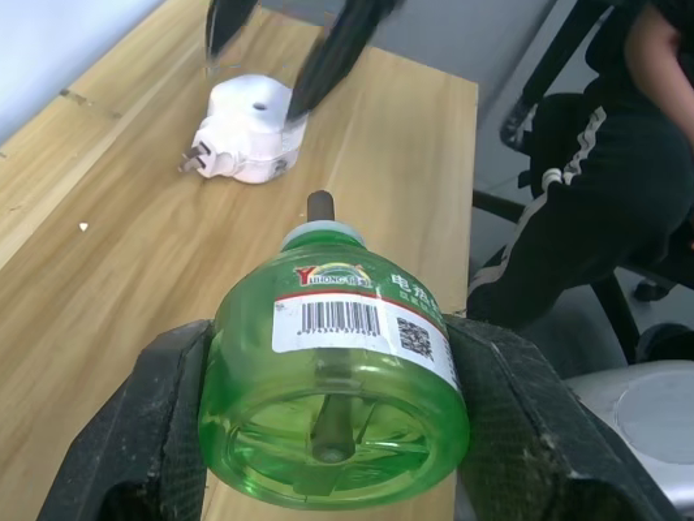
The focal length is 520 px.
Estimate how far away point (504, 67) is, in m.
0.912
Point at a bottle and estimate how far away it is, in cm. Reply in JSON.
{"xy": [332, 410], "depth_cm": 7.4}
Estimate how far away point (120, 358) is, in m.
0.229
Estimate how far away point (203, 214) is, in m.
0.292
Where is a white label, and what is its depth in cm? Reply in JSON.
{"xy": [322, 319], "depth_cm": 7.5}
